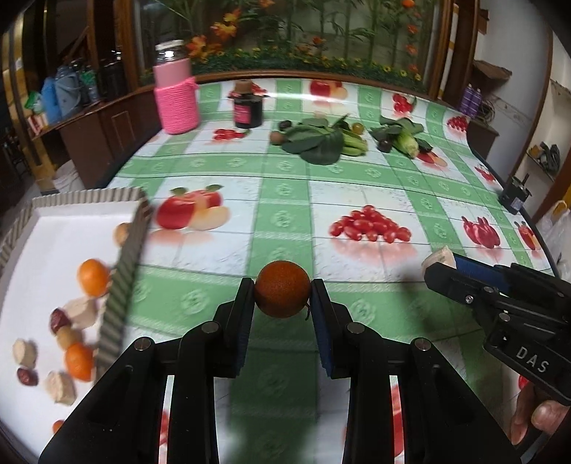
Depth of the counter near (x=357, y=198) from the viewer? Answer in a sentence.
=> It's 26.1 cm away.
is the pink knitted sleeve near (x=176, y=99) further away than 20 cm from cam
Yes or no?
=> Yes
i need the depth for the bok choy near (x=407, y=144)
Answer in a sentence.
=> Its depth is about 33.9 cm.
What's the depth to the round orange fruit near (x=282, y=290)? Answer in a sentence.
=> It's 10.7 cm away.
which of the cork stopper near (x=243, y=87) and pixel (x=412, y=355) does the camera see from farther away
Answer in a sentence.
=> The cork stopper near (x=243, y=87) is farther.
